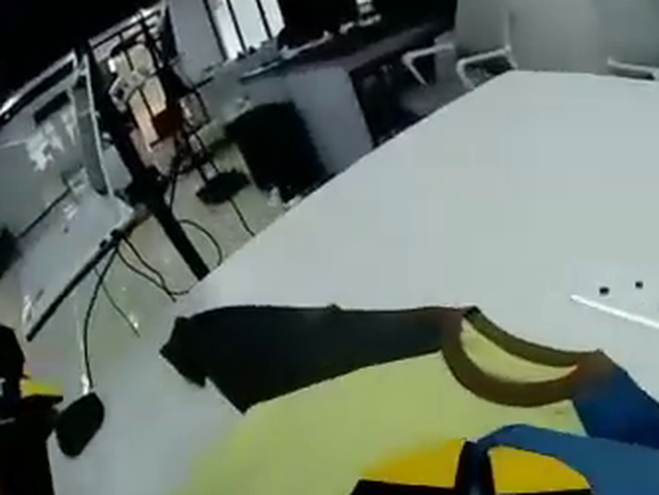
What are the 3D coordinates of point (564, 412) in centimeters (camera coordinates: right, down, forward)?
(15.2, 11.5, 23.3)

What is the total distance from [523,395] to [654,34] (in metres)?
1.781

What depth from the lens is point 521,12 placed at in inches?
76.18

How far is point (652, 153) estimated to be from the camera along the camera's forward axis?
418 millimetres

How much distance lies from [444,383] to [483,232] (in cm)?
19.6

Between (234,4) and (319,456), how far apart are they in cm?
631.2

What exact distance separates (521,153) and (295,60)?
2110 millimetres

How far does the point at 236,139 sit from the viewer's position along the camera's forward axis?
2.585 metres

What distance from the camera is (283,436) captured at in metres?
0.326

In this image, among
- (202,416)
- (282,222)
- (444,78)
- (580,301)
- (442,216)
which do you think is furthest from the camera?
(444,78)

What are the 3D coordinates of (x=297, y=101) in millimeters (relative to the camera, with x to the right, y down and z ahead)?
(-219, -823, 2318)

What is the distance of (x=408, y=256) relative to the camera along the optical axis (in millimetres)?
450

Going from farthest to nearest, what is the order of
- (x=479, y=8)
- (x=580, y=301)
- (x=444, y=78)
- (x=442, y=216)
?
(x=444, y=78)
(x=479, y=8)
(x=442, y=216)
(x=580, y=301)

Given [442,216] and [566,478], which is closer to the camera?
[566,478]

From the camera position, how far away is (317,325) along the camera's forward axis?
1.356 ft

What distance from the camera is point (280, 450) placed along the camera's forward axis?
315 millimetres

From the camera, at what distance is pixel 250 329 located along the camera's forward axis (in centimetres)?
44.6

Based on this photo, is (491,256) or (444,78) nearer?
(491,256)

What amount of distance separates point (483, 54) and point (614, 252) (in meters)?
1.533

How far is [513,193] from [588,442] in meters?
0.331

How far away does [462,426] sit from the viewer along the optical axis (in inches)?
10.45

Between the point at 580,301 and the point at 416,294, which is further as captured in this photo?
the point at 416,294

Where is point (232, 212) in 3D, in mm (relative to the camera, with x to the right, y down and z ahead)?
(-679, -231, 2831)
